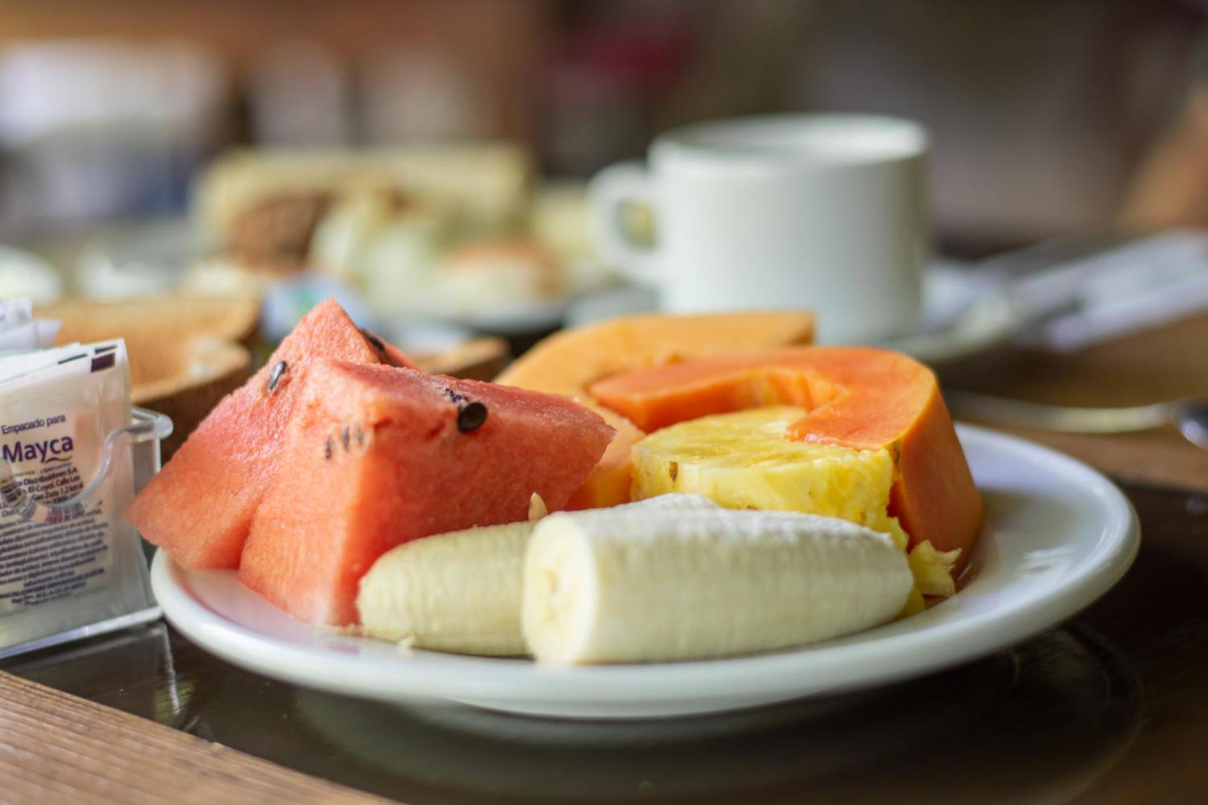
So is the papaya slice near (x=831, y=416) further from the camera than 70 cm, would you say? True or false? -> false
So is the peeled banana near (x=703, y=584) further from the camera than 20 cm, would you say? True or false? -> true
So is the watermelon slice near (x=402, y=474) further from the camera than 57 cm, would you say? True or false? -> false
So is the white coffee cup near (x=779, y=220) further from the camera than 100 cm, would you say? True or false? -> false
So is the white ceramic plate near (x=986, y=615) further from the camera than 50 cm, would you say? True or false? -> false
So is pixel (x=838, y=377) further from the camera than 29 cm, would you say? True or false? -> true
